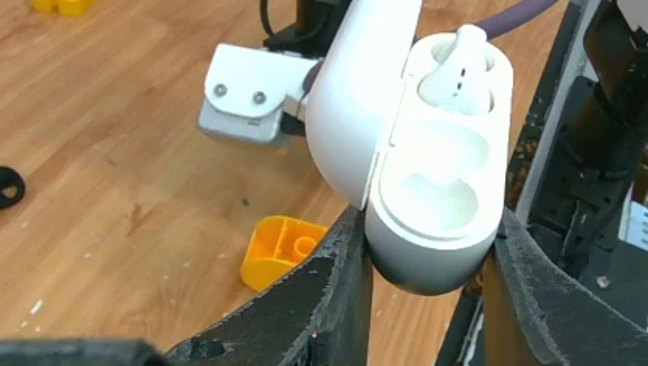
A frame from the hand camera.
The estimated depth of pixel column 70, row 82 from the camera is 49.2 centimetres.
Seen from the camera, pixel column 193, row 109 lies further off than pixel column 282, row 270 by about 11.0 centimetres.
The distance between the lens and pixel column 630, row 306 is 45.8 centimetres.
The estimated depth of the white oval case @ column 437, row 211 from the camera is 11.4 centimetres.
